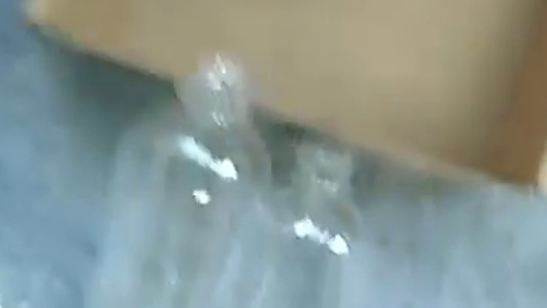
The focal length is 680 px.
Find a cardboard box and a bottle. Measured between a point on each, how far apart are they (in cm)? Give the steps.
Cardboard box: at (428, 22), depth ≈ 22.7 cm
Bottle: at (165, 298), depth ≈ 23.3 cm
Gap across the image ≈ 12.7 cm
Depth gap = 23.3 − 22.7 = 0.6 cm
Total distance = √(gap across the image² + depth gap²) = √(12.7² + 0.6²) = 12.7 cm
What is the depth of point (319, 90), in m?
0.228
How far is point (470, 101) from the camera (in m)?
0.230
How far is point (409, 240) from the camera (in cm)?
23.5
